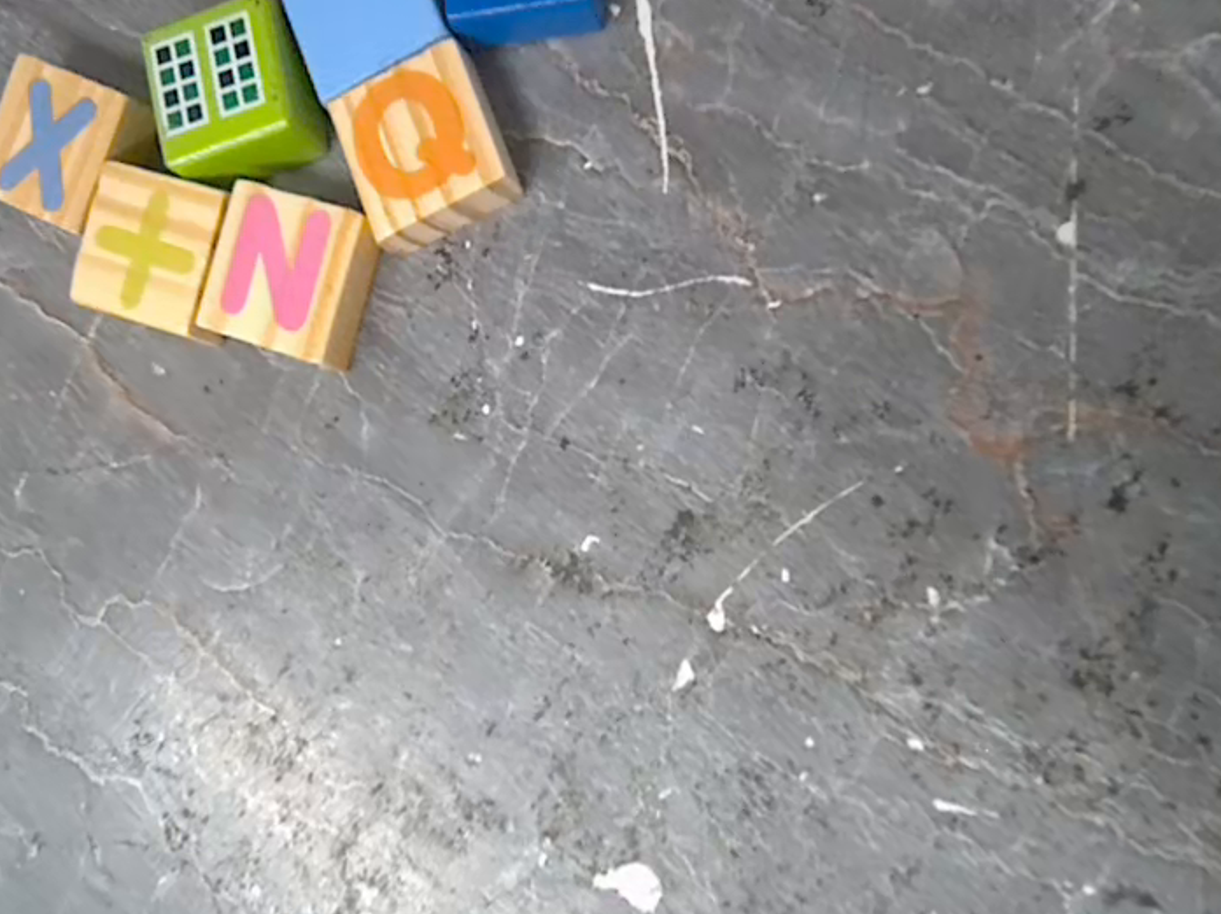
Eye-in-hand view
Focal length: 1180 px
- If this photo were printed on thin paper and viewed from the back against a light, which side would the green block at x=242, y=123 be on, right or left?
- Right.
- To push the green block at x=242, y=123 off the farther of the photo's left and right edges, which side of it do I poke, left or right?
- Left.
